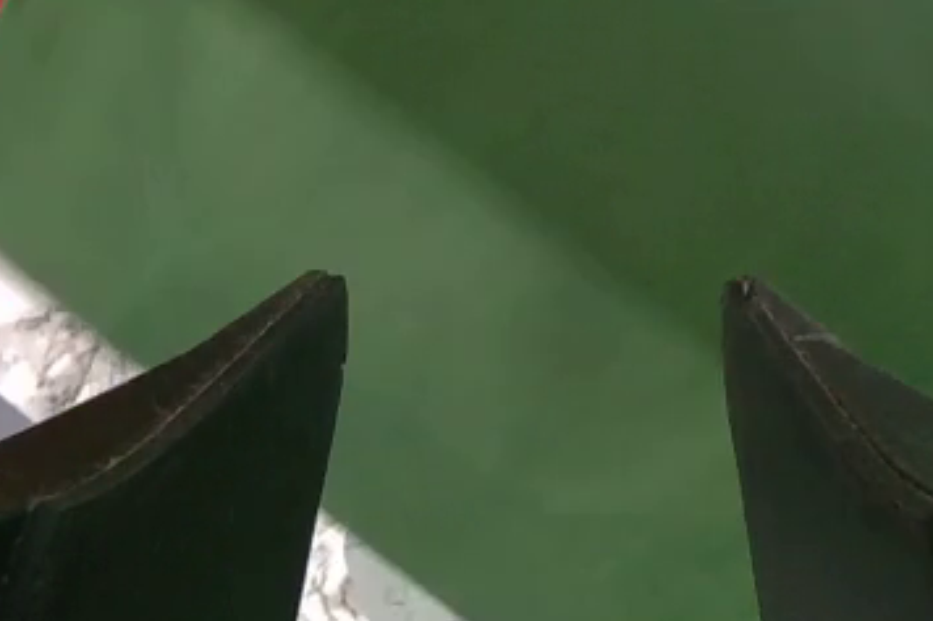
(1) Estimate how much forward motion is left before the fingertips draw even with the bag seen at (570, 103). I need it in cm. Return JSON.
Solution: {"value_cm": 8.8}
